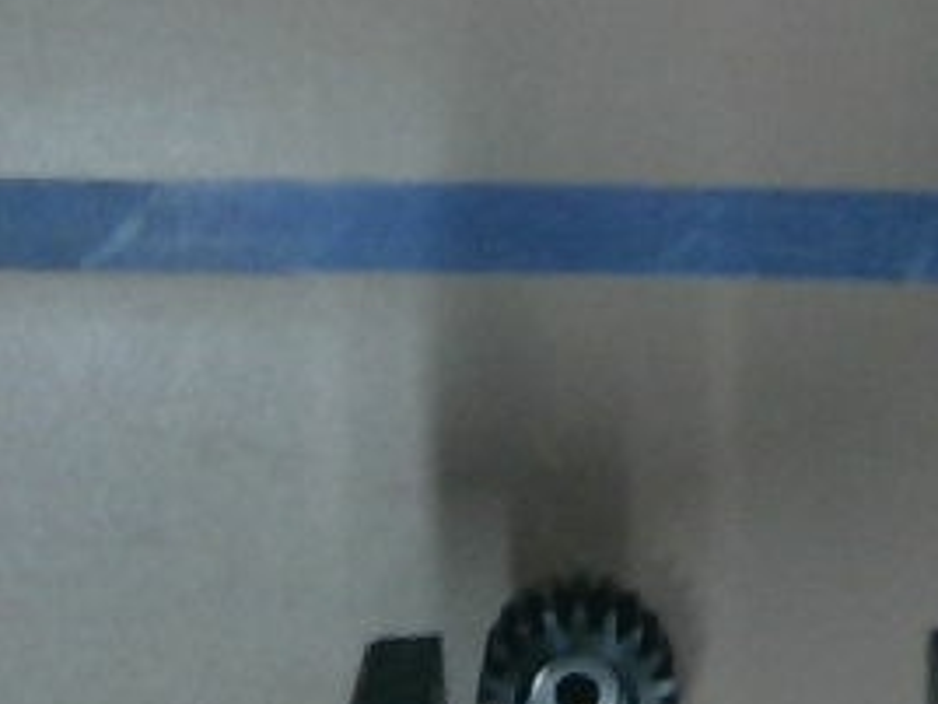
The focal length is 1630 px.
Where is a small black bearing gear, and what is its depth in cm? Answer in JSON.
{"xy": [575, 681], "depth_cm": 17.8}
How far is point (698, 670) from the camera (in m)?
0.184
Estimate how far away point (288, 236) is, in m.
0.179
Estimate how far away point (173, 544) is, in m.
0.183
